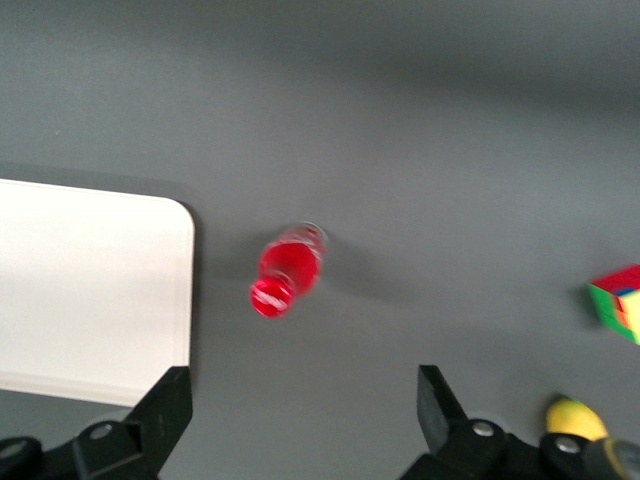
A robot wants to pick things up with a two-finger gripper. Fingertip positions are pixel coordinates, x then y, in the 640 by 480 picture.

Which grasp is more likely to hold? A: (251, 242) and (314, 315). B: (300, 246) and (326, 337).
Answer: A

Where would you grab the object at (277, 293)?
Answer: [[253, 260], [314, 289]]

